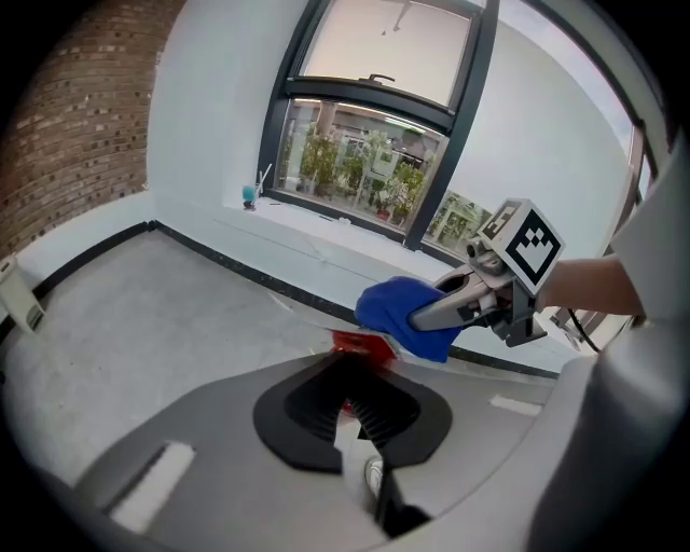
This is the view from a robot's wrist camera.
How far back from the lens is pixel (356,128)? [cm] 69.2cm.
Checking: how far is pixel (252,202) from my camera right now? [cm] 66.9cm.
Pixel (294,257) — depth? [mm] 704mm.
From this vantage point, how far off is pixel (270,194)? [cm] 88.4cm.
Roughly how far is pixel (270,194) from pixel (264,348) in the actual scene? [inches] 33.6in.
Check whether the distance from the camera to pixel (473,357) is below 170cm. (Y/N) Y.
